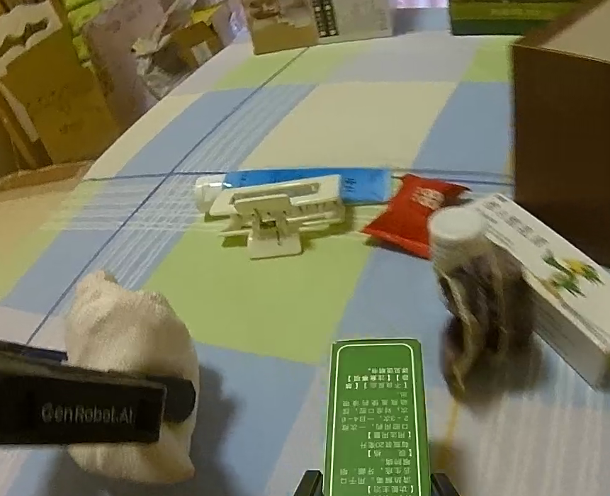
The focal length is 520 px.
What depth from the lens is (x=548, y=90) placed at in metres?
0.228

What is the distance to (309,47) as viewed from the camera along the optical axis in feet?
2.144

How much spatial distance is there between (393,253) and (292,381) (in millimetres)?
102

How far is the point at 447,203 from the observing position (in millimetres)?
322

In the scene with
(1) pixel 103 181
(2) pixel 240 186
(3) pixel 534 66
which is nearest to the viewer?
(3) pixel 534 66

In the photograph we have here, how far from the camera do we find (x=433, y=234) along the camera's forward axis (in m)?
0.246

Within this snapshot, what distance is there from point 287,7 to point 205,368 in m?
0.507

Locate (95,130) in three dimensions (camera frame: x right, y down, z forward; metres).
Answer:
(-0.519, -0.307, 1.230)

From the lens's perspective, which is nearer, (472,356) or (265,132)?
(472,356)

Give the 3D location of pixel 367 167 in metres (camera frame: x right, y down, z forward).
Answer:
(0.045, -0.061, 0.394)

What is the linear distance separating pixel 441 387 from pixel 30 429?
177 millimetres

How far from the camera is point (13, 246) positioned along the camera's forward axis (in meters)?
1.094

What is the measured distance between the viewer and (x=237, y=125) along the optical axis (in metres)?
0.513

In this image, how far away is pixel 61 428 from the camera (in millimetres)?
120

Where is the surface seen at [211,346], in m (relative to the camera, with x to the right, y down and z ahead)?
(-0.052, 0.053, 0.289)

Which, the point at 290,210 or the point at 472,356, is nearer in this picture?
the point at 472,356

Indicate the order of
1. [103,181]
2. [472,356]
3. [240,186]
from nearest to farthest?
[472,356]
[240,186]
[103,181]

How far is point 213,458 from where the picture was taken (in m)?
0.230

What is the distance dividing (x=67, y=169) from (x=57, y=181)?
1.63 inches

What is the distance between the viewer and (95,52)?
1133 mm

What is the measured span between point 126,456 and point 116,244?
24.9cm

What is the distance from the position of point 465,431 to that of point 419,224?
134mm

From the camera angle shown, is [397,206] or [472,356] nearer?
[472,356]
